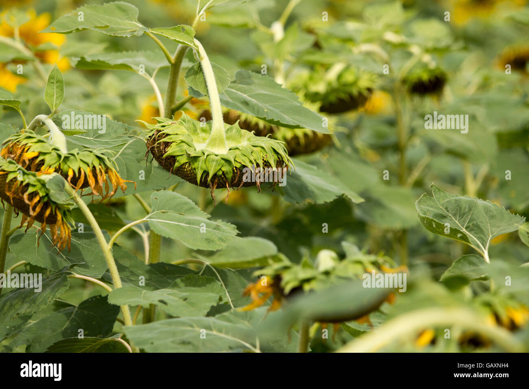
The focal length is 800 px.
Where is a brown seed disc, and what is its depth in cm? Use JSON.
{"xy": [189, 169], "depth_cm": 96.2}
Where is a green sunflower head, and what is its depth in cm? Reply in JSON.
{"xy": [210, 163], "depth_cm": 94.4}
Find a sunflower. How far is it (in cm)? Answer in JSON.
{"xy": [315, 278], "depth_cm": 78.3}
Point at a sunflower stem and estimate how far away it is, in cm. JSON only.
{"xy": [103, 248], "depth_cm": 94.9}
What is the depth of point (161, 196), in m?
1.027
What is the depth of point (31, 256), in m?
1.016
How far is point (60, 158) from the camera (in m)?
0.904
